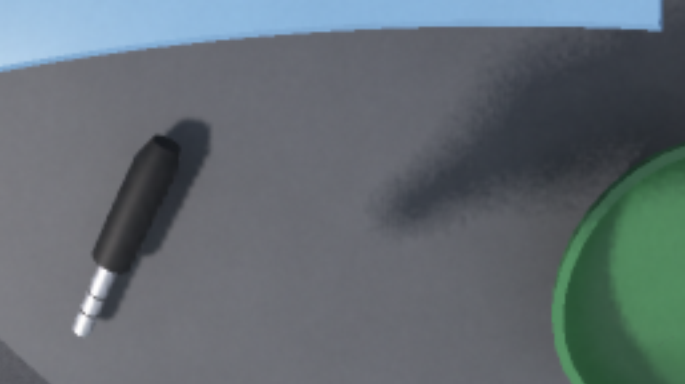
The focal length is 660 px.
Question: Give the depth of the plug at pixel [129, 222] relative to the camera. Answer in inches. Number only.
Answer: 7.0

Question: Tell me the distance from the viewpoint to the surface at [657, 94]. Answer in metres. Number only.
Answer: 0.170

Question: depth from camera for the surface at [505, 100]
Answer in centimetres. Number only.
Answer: 17.4

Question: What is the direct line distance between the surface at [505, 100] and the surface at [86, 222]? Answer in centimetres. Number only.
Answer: 12.8

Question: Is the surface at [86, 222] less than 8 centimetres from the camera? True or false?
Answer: False.

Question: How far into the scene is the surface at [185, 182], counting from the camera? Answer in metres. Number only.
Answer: 0.187

